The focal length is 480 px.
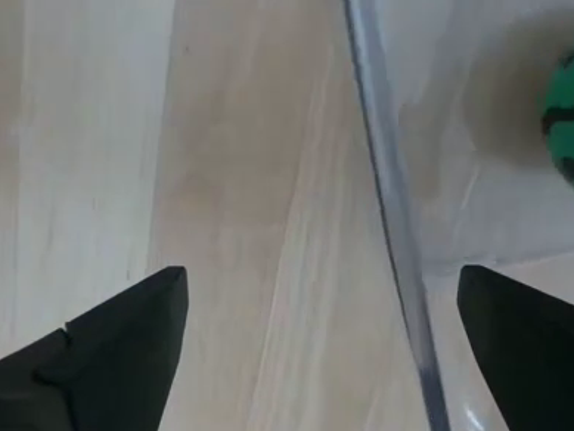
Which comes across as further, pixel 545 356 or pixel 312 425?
pixel 312 425

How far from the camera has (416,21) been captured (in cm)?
15.1

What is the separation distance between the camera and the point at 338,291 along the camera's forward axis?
0.588 feet

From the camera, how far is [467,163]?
0.165 metres

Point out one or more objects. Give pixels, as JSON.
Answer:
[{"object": "clear wall", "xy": [388, 219]}]

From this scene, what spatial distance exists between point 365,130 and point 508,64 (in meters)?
0.051

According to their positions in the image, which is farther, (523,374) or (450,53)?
(450,53)

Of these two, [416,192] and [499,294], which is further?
[416,192]

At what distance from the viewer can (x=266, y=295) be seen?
0.179 m

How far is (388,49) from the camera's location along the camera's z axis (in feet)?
0.505

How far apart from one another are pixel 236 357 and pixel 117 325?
0.119 m

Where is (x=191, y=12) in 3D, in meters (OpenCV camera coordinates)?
(-0.030, -0.064, 0.150)

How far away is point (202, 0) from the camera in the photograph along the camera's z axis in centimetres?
14.9

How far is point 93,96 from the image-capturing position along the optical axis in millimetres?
157

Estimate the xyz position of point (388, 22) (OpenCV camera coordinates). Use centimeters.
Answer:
(3.3, -6.2, 15.1)

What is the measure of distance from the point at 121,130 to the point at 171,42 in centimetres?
3.4

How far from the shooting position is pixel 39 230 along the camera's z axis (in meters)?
0.170

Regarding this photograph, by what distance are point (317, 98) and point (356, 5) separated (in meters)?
0.031
